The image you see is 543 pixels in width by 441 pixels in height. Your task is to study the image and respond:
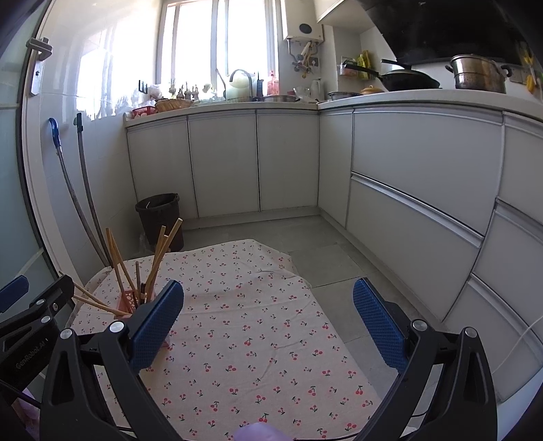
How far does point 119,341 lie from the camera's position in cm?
5.2

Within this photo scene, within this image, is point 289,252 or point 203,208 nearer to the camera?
point 289,252

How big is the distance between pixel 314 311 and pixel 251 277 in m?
0.18

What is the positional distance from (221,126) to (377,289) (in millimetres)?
1166

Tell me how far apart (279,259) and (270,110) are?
0.92 m

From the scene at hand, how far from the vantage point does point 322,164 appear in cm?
129.0

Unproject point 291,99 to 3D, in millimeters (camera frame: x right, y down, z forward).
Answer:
(139, -841, 1290)

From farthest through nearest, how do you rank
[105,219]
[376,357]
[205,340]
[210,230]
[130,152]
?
1. [210,230]
2. [130,152]
3. [105,219]
4. [376,357]
5. [205,340]

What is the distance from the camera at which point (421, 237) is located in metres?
0.59

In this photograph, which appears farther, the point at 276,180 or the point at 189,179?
the point at 276,180

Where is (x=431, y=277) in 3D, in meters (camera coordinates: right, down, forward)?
(0.539, 0.189, 0.540)

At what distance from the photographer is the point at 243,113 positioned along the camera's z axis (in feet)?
3.66

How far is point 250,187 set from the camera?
1308 millimetres

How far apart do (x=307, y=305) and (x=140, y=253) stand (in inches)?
37.95

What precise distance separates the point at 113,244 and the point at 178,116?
0.99m

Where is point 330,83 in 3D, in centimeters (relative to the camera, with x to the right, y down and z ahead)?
(49.0, -113.0, 142.7)

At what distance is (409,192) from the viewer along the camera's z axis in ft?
2.06

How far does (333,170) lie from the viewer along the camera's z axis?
116.6cm

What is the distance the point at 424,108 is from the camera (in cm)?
46.7

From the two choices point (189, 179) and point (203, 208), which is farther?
point (203, 208)

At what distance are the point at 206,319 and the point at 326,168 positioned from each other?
111.7 centimetres

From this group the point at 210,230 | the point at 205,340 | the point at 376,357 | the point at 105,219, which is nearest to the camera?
the point at 205,340

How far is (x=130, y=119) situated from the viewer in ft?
3.23
